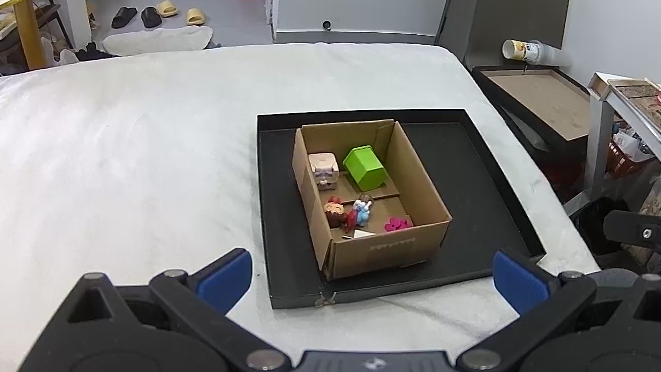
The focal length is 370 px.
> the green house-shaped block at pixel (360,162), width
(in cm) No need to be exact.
My estimate is 5 centimeters.
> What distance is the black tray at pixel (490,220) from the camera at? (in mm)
Roughly 577 millimeters.
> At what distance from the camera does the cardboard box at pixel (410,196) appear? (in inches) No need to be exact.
21 inches or so.
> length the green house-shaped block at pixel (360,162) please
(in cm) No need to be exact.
I'd put the green house-shaped block at pixel (360,162) at 7 centimeters.
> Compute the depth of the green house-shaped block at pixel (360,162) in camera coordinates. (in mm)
I'd estimate 538 millimeters.
